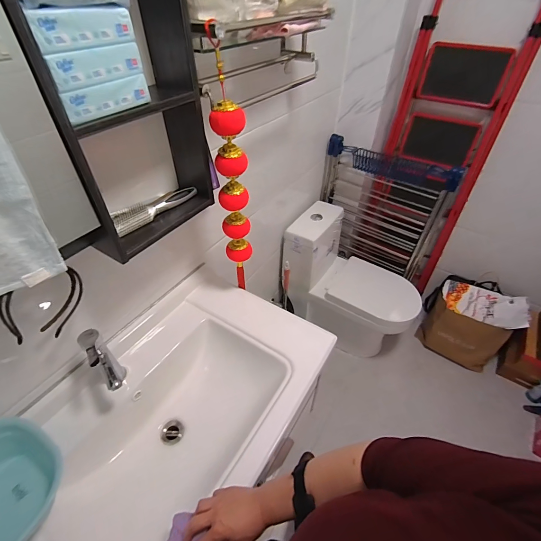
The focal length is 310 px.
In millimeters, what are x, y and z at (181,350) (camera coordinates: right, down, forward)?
(-240, 217, 827)

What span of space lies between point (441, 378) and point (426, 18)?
1575 mm

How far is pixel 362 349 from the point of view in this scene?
1607 millimetres

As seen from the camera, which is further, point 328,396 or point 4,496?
point 328,396

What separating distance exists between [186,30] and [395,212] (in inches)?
46.59

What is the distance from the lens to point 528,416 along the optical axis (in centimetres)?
140.1

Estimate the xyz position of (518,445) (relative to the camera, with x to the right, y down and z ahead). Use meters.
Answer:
(1.124, 0.795, 1.389)

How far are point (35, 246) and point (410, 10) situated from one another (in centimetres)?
148.7

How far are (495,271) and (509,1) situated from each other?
1075 millimetres

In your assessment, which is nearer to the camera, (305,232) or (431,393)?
(305,232)

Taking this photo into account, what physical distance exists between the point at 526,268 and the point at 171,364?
1.587 m

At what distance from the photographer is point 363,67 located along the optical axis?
1246 mm

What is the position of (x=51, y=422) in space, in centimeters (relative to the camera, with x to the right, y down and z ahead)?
(-47.1, 32.7, 65.7)

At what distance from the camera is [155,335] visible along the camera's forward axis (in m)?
0.825

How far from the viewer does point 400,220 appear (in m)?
1.433

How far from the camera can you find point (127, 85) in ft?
1.521

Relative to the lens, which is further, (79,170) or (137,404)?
(137,404)

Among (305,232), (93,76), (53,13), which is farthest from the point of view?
(305,232)

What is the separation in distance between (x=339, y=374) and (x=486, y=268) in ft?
2.943

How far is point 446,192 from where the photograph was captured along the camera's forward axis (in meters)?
1.219

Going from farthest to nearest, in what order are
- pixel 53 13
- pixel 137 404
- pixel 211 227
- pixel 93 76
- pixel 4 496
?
1. pixel 211 227
2. pixel 137 404
3. pixel 4 496
4. pixel 93 76
5. pixel 53 13

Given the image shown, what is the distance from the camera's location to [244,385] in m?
0.873

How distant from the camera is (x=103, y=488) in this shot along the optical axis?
62.5 cm
